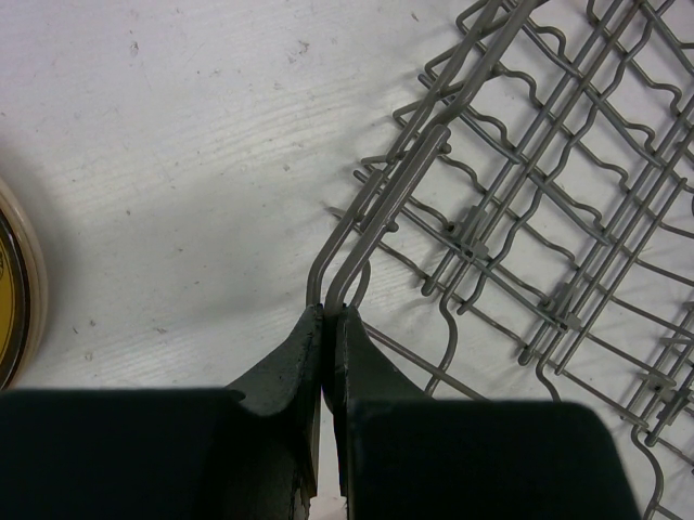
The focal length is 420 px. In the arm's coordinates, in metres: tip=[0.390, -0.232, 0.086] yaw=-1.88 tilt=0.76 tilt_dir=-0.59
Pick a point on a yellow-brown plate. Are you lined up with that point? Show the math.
Yellow-brown plate: pixel (13, 287)
Where the gripper would land, going straight down: (299, 295)
Error right in the picture ≈ -0.116 m
Error up in the picture ≈ 0.012 m
Picture right, in the arm's axes = (cos(yaw), sin(yaw)) = (cos(-1.88), sin(-1.88)) = (-0.304, -0.953)
Picture up, in the arm's axes = (-sin(yaw), cos(yaw)) = (0.953, -0.304)
Move = error right × picture right + error up × picture up = -0.116 × (-0.304, -0.953) + 0.012 × (0.953, -0.304) = (0.047, 0.107) m
Target = tip + move = (0.390, -0.232) + (0.047, 0.107) = (0.437, -0.125) m
Distance to move = √(0.047² + 0.107²) = 0.117 m
Lined up (within 0.02 m)? 0.117 ≥ 0.02, so no
